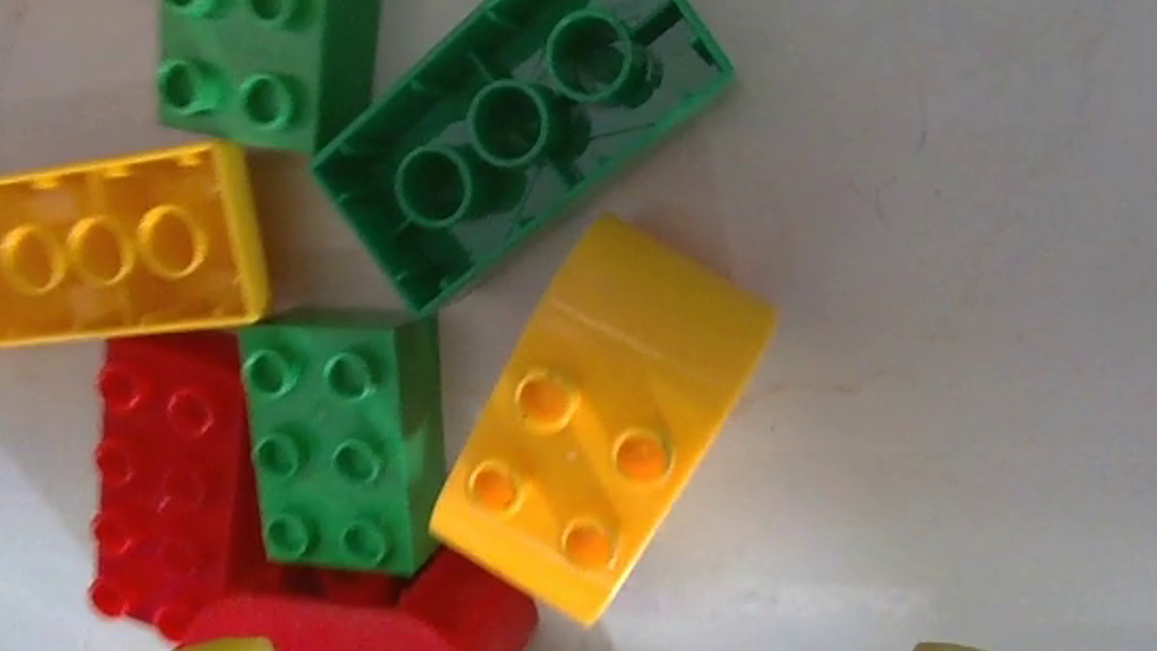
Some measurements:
> Is the small green brick at (x=344, y=384) too wide to be grasped by fingers that can open only to 8 centimetres?
No
> If we moved the small green brick at (x=344, y=384) instead of the camera, which way sideways would it need to go to be horizontally centred in the photo?
Right
